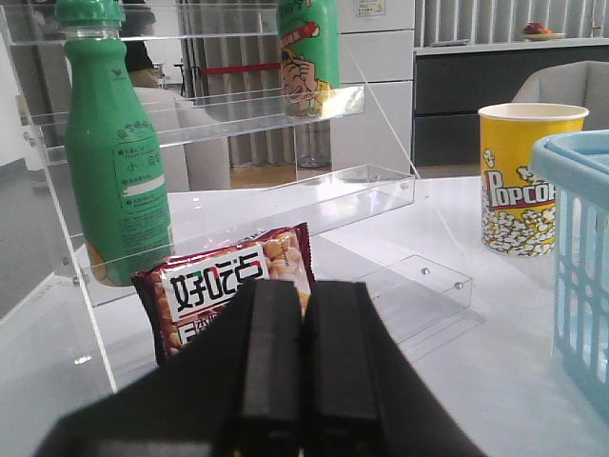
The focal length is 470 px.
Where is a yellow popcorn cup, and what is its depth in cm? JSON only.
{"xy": [522, 182], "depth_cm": 55.2}
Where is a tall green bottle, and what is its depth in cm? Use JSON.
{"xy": [109, 153], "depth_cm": 32.8}
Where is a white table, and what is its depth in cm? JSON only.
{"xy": [495, 372], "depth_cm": 39.5}
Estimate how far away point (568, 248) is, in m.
0.356
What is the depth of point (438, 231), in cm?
68.3
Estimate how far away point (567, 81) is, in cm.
158.3
